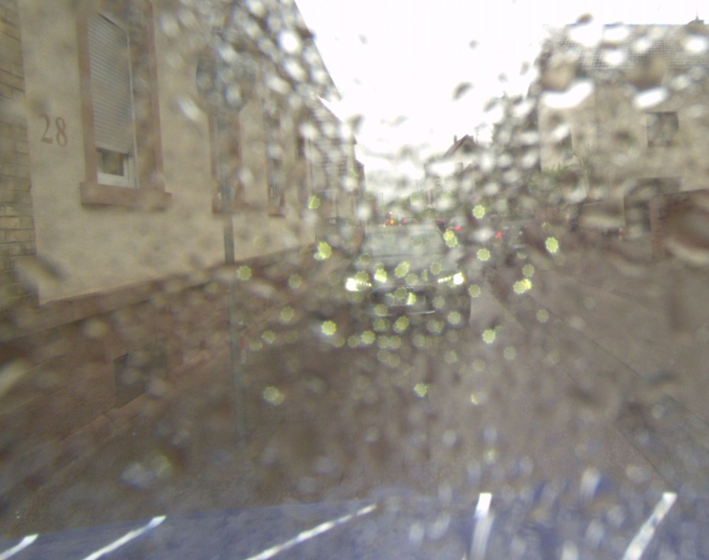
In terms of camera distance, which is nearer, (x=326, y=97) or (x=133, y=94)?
(x=133, y=94)

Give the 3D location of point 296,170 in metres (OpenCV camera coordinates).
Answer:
(-1.14, -2.52, 12.90)

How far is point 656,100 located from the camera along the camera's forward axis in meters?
18.1

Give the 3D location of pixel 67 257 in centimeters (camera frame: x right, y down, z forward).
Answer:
(-195, -19, 456)

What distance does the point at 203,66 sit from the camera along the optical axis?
152 inches

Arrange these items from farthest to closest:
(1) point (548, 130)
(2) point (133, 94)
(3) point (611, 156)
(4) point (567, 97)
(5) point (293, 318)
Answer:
(1) point (548, 130) → (4) point (567, 97) → (3) point (611, 156) → (5) point (293, 318) → (2) point (133, 94)

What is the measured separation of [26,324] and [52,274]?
0.41m

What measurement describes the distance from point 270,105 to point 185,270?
17.1 ft

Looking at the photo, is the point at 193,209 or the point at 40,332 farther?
the point at 193,209

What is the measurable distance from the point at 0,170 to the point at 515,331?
5.93 meters

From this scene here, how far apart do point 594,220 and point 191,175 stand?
574 inches

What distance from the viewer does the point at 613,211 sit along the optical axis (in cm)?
1869

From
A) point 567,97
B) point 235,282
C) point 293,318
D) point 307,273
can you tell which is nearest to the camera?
point 235,282

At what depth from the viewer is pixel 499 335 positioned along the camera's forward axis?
7410 millimetres

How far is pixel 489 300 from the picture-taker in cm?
1043

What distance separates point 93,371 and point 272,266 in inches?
205

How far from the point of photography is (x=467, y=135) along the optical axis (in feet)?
222

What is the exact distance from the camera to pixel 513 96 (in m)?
27.7

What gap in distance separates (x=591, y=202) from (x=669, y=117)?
477 centimetres

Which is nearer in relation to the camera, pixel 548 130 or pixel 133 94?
pixel 133 94

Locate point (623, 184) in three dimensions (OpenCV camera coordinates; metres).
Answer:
(10.19, -3.49, 18.53)

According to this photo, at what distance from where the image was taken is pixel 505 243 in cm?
1413

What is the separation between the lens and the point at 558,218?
2034 centimetres
